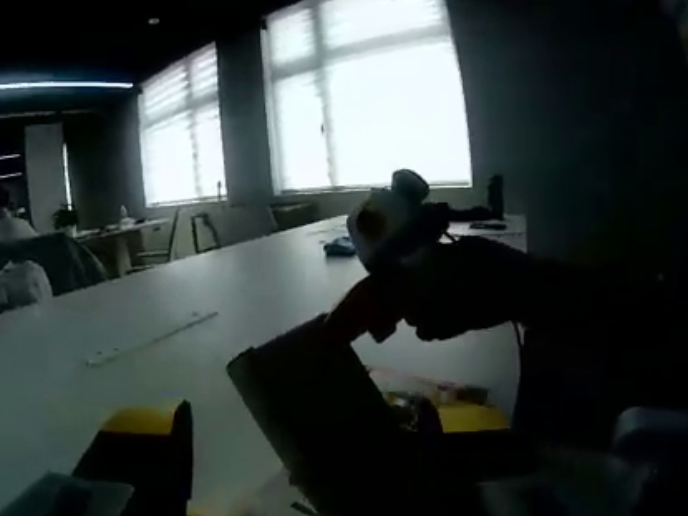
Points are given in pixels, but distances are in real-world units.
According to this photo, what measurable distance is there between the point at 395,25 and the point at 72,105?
4.86 metres

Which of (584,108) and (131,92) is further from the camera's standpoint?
(131,92)

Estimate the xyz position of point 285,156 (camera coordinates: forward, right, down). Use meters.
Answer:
(2.962, -0.505, -0.888)

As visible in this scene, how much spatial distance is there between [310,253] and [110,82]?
165.72 inches

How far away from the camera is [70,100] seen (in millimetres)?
3635

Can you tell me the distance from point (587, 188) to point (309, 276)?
6.295 feet

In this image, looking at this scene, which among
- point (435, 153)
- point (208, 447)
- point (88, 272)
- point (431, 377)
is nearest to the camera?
point (208, 447)

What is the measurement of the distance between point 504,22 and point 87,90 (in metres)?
5.16

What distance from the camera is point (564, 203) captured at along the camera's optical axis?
189.9cm

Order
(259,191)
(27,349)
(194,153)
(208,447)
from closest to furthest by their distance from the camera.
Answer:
(208,447) < (27,349) < (259,191) < (194,153)

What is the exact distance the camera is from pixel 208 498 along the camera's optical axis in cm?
23.2

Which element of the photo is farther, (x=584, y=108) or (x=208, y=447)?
(x=584, y=108)

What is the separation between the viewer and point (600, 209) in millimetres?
1773

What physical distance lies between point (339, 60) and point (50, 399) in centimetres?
283.9

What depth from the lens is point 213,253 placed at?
132.4 cm

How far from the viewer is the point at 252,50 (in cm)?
280.2

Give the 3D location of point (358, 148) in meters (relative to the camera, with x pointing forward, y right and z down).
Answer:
(2.605, 0.122, -0.838)

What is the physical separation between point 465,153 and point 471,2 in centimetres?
111.6

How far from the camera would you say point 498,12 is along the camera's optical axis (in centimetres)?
177.0

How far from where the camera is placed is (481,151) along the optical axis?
6.901ft

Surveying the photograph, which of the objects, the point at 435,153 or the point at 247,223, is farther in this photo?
the point at 435,153

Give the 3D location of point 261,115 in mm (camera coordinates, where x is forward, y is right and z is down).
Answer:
(2897, -731, -1279)

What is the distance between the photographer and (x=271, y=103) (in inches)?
113.26
